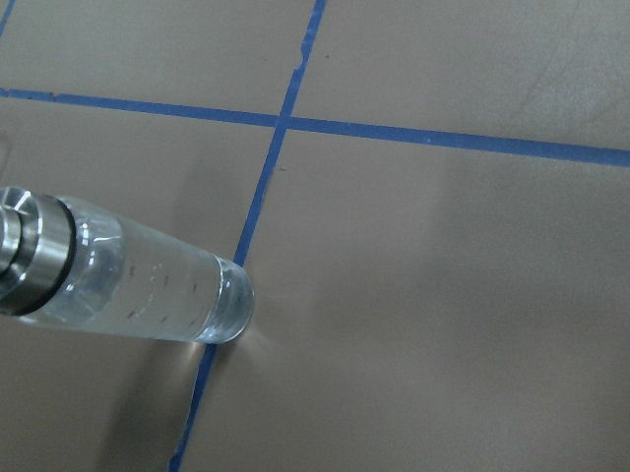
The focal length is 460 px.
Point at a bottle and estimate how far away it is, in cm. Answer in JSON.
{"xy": [84, 267], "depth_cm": 19.5}
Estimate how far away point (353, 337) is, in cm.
29.1
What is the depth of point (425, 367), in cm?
27.2
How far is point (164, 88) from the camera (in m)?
0.403
